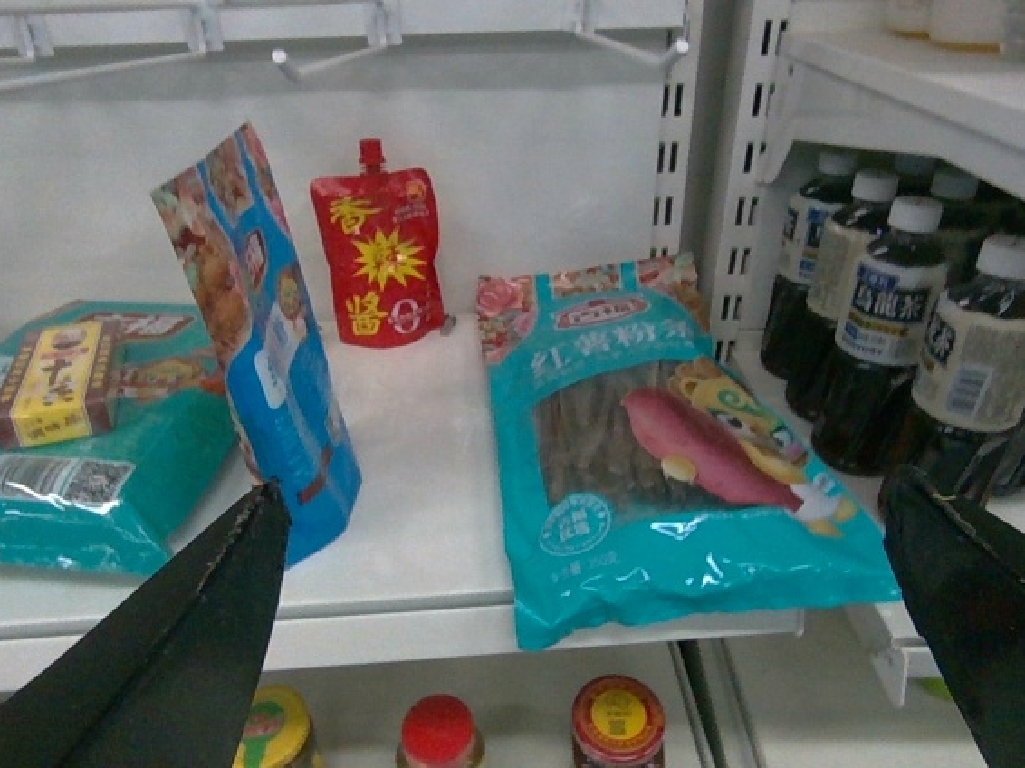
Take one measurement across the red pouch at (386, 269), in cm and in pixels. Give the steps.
Physical span: about 17.6 cm
Edge pixels: (360, 139), (402, 343)
Apparent span = sqrt((402 - 360)^2 + (343 - 139)^2) = 208 px
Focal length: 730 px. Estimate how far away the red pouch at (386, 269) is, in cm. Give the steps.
Distance = focal length * physical span / apparent span = 730 * 17.6 / 208 = 61.8 cm
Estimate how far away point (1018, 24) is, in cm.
42.4
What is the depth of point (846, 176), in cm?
59.5
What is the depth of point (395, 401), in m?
0.57
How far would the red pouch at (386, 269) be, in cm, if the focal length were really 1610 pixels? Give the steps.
Distance = focal length * physical span / apparent span = 1610 * 17.6 / 208 = 136.2 cm
